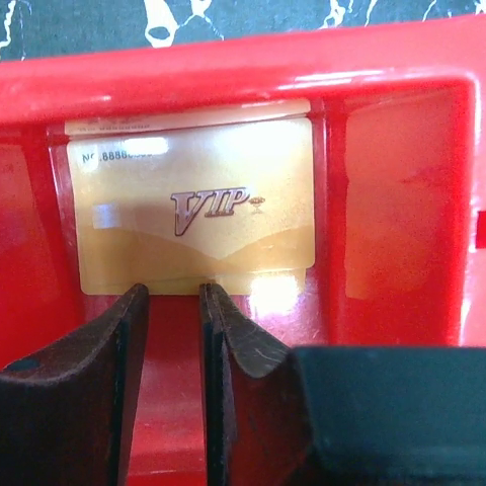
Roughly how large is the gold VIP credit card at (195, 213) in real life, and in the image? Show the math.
Actual size ≈ 8.4 cm
Opposite edges: (76, 226), (313, 202)
Size in the image = √((313 − 76)² + (226 − 202)²) = 238 px
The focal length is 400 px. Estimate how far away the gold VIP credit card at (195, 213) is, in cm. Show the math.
Distance from the camera = focal length × actual size ÷ size in the image = 400 × 8.4 ÷ 238 = 14.1 cm
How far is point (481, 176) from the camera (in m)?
0.067
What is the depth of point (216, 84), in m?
0.064
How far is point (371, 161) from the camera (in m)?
0.103
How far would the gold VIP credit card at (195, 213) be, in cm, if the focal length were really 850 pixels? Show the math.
Distance from the camera = focal length × actual size ÷ size in the image = 850 × 8.4 ÷ 238 = 30.0 cm
